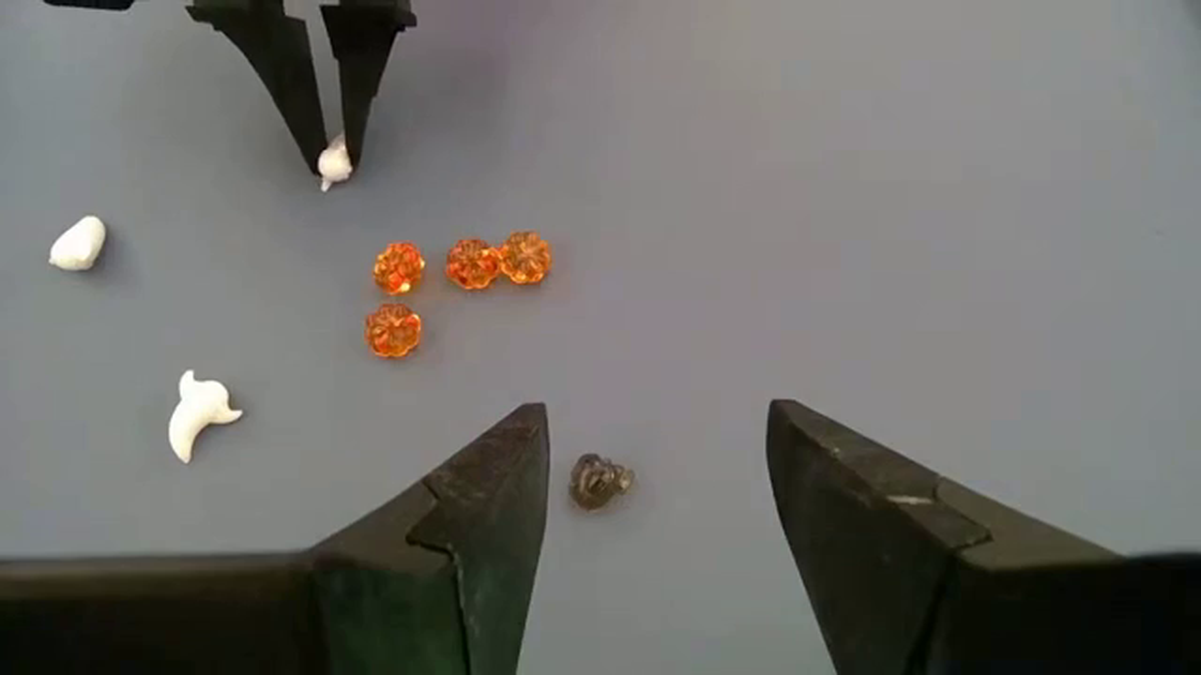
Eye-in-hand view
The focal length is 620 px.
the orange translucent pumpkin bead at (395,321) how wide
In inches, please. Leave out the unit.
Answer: 0.8
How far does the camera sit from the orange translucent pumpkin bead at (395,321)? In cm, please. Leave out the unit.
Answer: 25.5
